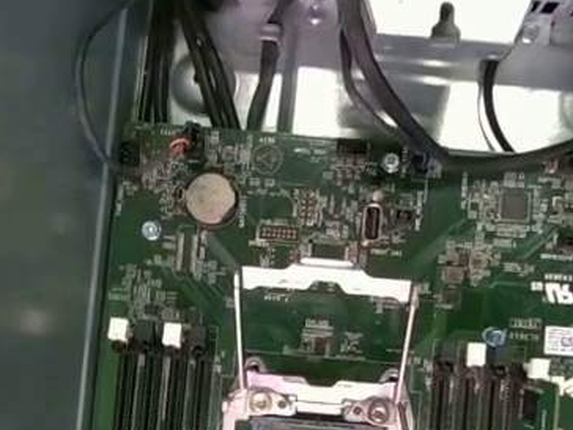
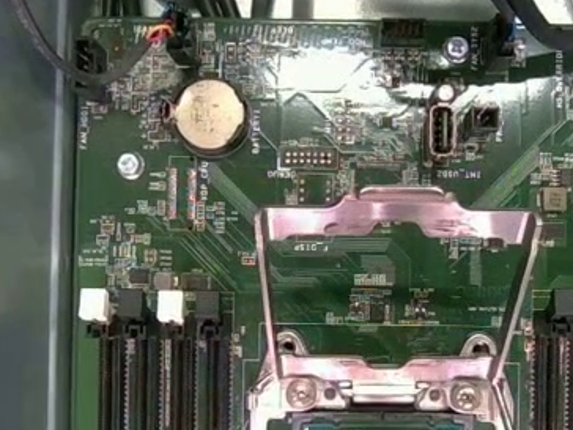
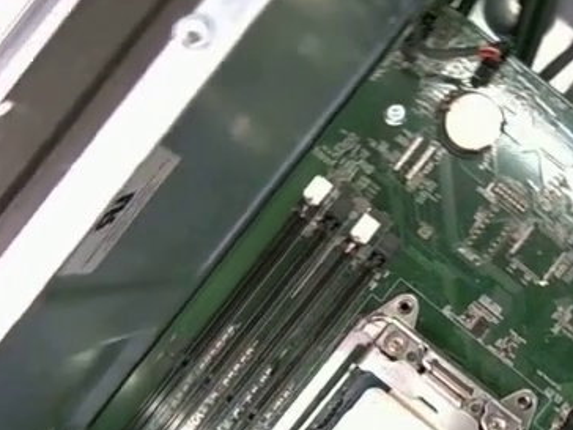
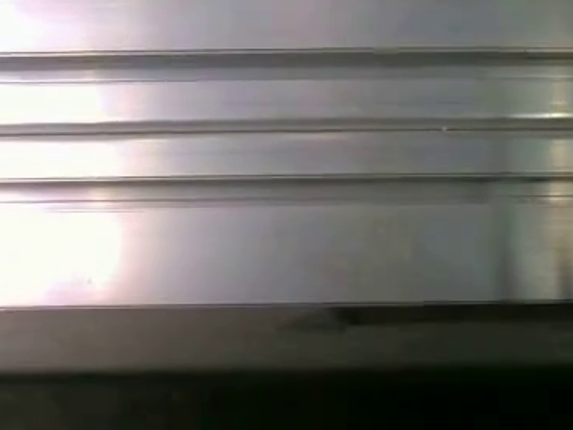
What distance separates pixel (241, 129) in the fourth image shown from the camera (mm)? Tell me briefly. Around 210 millimetres.
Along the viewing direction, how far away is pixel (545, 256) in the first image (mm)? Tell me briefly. Depth: 244 millimetres.
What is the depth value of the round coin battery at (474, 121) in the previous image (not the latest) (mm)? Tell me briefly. Approximately 220 millimetres.
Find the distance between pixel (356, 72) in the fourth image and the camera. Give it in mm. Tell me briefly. Roughly 206 millimetres.
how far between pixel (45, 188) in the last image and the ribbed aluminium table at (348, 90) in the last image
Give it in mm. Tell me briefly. ~106 millimetres
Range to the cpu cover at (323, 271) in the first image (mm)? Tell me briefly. Maybe 251 millimetres.
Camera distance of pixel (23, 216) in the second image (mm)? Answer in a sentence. It's 166 millimetres away.
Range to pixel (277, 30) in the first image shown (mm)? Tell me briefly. About 279 millimetres.
